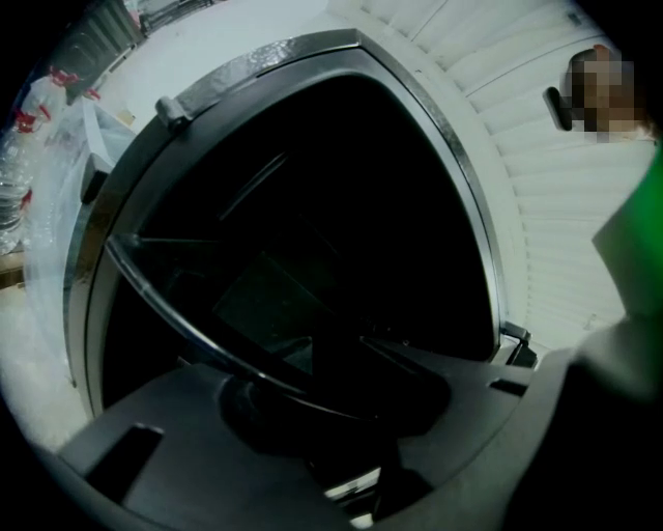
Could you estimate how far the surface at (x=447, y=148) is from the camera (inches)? 2.4 in
